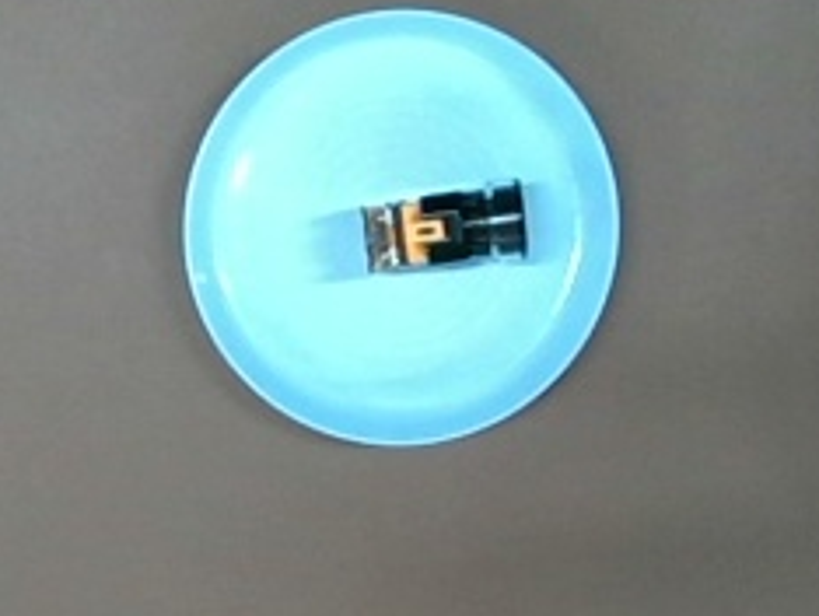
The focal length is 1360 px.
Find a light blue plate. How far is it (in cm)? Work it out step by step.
Pixel: (383, 106)
Endpoints: (187, 227), (617, 227)
Apparent size = 617 - 187 = 430 px
Actual size: about 18.4 cm
Distance = focal length * actual size / apparent size = 1360 * 18.4 / 430 = 58.2 cm
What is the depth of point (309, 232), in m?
0.591
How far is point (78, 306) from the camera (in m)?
0.609
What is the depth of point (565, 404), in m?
0.604
